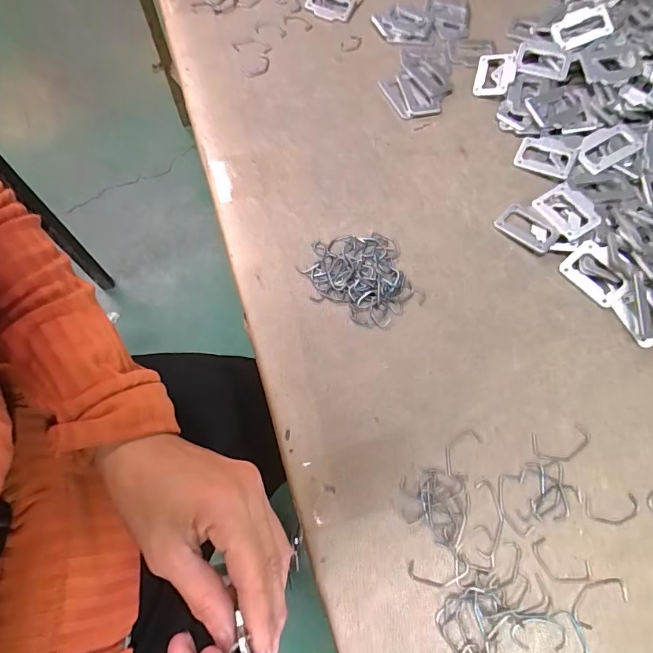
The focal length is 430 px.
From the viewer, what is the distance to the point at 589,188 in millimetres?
406

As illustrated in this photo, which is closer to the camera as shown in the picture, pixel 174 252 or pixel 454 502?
pixel 454 502

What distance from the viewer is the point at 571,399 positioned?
1.090 ft

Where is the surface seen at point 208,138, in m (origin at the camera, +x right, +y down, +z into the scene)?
(-0.109, -0.172, 0.399)

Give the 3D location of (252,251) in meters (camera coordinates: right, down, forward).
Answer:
(-0.061, -0.063, 0.363)

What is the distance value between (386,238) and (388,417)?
15.1 cm

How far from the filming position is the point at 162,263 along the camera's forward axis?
4.097 ft

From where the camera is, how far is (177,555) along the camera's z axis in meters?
0.212

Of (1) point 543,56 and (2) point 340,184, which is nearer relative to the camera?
(2) point 340,184

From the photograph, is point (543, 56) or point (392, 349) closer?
point (392, 349)

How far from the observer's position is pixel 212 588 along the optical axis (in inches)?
8.38

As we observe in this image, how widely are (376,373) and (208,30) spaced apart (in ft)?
1.314

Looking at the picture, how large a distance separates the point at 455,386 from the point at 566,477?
0.099 meters

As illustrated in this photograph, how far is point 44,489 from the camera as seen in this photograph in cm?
25.1

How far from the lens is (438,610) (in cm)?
27.9

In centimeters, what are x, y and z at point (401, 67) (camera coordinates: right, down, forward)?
(7.8, -27.1, 45.4)

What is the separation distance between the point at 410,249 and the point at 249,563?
26.8 centimetres

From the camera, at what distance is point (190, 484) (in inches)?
8.52

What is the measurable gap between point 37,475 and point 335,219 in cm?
28.2

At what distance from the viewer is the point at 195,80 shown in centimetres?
42.2

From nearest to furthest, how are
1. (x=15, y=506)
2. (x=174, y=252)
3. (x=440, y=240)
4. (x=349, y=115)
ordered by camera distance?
(x=15, y=506) → (x=440, y=240) → (x=349, y=115) → (x=174, y=252)

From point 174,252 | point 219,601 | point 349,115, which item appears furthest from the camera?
point 174,252

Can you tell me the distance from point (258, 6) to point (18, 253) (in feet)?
1.241
